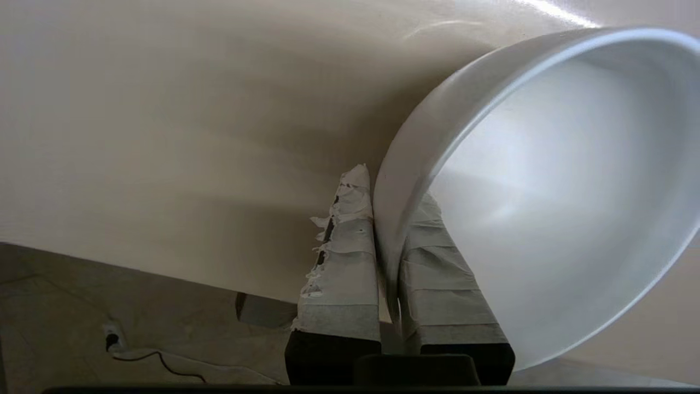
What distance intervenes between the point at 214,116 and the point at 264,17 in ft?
0.147

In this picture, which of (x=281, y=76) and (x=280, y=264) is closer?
(x=281, y=76)

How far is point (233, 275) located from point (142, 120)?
87 mm

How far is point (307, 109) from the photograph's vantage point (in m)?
0.151

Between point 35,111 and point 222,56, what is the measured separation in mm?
82

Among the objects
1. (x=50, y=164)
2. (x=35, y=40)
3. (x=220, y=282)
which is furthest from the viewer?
(x=220, y=282)

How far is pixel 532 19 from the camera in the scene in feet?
0.458

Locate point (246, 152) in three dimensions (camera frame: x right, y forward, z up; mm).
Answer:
(-45, 158, 22)

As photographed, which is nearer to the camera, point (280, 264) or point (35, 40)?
point (35, 40)

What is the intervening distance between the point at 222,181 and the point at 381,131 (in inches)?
2.99

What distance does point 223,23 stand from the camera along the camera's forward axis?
0.439 ft

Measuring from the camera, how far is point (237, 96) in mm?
147

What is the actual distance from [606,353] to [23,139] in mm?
348

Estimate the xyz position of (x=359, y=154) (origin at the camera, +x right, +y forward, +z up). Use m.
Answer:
(0.004, 0.162, 0.021)

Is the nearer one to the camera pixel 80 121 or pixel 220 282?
pixel 80 121

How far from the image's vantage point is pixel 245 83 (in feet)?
0.474

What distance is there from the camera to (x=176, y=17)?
0.132m

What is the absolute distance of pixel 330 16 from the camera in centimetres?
13.5

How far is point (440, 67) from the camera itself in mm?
146

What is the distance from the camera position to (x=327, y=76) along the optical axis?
145mm

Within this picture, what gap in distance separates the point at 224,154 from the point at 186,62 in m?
0.039

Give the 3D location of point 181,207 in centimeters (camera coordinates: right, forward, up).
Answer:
(-8.0, 16.9, -0.3)

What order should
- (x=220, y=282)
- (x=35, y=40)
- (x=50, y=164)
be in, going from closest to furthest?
(x=35, y=40)
(x=50, y=164)
(x=220, y=282)
